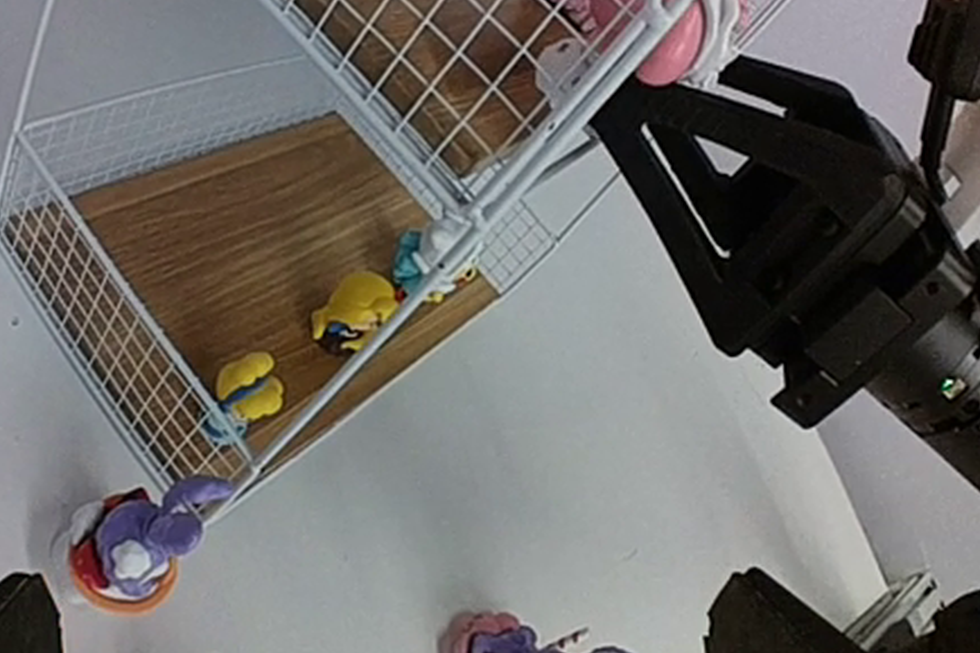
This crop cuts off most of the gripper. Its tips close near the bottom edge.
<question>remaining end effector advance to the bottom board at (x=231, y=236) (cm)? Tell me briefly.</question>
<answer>35.7 cm ahead.</answer>
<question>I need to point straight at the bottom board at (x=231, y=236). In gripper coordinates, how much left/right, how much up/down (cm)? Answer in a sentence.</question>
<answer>To center the bottom board at (x=231, y=236) on the tool axis, the gripper moves 9.6 cm left and 11.1 cm down.</answer>
